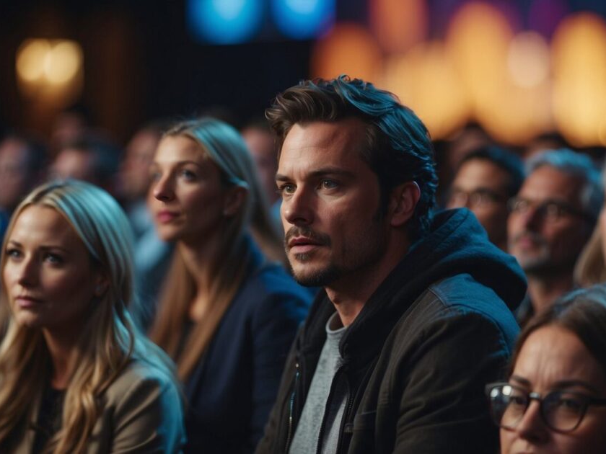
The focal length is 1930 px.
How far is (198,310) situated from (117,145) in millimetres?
14784

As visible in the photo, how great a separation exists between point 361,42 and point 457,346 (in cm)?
1842

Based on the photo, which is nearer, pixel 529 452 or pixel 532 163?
pixel 529 452

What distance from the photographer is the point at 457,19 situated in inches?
859

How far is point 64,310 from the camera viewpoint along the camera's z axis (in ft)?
20.4

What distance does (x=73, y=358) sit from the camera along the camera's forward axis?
6262 mm

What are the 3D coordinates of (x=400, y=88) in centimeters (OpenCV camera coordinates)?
(114, -163, 2258)

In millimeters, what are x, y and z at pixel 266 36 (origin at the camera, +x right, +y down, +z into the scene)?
(-415, -2175, 21983)

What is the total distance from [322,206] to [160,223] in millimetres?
2551

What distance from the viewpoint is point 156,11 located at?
2262cm

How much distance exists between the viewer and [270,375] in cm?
659

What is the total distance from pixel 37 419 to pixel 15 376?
0.92 ft

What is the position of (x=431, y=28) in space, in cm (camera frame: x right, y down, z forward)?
(148, -228, 2215)

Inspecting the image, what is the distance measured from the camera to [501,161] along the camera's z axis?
893 cm

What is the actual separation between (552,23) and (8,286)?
15.2 metres

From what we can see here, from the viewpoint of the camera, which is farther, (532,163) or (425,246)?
(532,163)

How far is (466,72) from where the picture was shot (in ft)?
73.0

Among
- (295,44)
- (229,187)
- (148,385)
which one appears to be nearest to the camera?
(148,385)

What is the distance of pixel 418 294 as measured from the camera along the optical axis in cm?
469

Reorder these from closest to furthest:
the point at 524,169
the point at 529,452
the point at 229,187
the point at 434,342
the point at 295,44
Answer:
the point at 529,452 < the point at 434,342 < the point at 229,187 < the point at 524,169 < the point at 295,44

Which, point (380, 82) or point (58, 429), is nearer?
point (58, 429)

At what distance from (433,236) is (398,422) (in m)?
0.66

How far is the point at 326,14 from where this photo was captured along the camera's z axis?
22.0 metres
